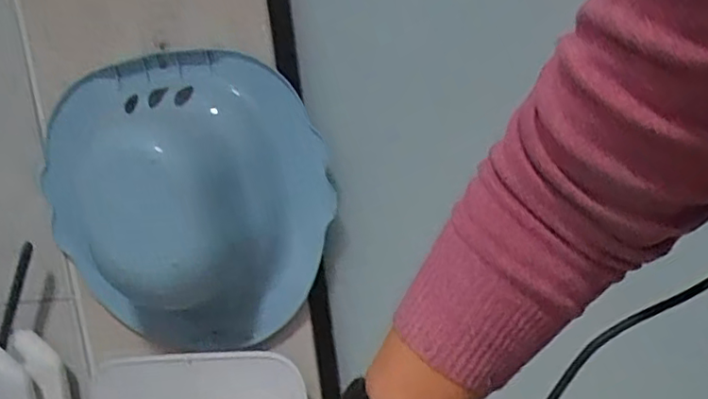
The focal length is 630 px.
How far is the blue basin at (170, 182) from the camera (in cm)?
77.3
